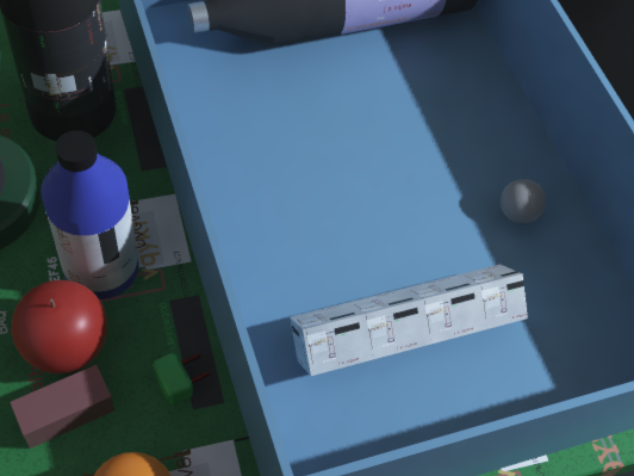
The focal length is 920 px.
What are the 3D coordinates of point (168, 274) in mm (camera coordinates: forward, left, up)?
(853, 138, -34)

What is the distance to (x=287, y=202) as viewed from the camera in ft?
2.968

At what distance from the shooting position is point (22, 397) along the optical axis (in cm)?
74.4

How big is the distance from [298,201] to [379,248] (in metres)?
0.093

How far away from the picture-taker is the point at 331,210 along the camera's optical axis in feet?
2.966

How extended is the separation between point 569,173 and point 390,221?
199mm

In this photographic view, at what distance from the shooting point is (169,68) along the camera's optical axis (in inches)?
38.68

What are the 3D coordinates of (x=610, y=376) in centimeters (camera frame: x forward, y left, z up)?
(83.6, -26.3, -12.4)

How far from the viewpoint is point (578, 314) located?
0.867 metres

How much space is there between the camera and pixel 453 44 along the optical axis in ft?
3.404

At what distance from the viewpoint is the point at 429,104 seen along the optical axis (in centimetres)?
98.8

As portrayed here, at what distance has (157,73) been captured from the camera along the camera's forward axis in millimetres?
824

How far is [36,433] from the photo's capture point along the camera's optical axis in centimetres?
73.7

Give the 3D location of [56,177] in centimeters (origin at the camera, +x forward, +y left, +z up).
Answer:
(71.7, 20.4, 4.8)
